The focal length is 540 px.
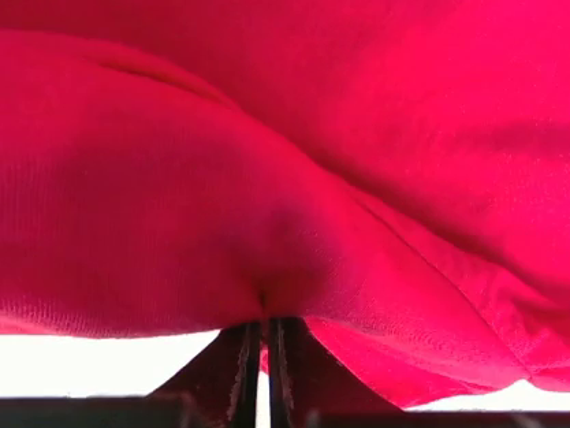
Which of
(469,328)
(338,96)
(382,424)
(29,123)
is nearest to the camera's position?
(382,424)

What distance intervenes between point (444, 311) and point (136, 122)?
9.1 centimetres

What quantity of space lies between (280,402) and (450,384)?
0.12m

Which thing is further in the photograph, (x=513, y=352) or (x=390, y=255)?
(x=513, y=352)

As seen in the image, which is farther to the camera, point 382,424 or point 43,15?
point 43,15

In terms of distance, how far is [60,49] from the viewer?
10.4 centimetres

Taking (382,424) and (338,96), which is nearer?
(382,424)

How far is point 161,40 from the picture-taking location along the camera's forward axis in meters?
0.11

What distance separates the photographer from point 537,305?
0.539 ft

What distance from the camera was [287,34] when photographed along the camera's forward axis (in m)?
0.11

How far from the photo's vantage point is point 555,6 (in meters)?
0.12

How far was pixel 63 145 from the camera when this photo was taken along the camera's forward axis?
0.344 feet

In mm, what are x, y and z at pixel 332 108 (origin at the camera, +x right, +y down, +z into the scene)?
(11, -24, 125)

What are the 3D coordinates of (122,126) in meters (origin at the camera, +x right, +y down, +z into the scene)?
(-0.033, -0.018, 0.108)

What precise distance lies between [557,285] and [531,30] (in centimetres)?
8.1

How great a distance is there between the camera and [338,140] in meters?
0.13

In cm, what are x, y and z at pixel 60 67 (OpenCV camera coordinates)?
(-4.3, -2.8, 10.3)

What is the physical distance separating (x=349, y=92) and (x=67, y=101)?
0.06 metres

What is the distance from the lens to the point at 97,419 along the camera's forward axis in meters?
0.03

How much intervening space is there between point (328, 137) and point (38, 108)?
64mm

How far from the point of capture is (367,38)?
11.7 cm

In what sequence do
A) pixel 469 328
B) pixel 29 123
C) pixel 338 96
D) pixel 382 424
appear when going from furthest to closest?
pixel 469 328
pixel 338 96
pixel 29 123
pixel 382 424
